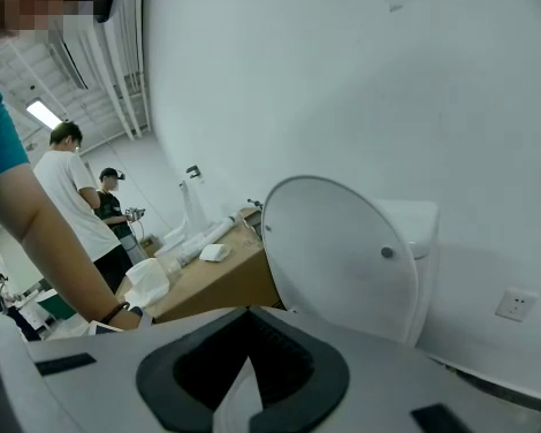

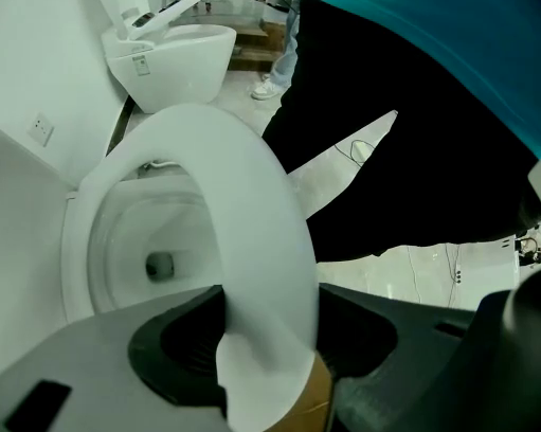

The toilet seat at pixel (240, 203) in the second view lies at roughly 0.076m from the camera.
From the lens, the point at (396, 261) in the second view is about 0.847m away.
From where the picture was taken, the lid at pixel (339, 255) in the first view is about 0.271m away.
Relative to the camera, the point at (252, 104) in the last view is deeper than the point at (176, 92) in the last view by 0.236m.
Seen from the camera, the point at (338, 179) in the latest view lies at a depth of 0.852m.
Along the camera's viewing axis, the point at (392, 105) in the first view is 0.277m out.
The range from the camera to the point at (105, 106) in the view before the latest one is 1.819m.
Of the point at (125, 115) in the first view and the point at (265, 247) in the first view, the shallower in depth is the point at (265, 247) in the first view.
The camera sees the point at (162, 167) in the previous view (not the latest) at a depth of 3.146m.
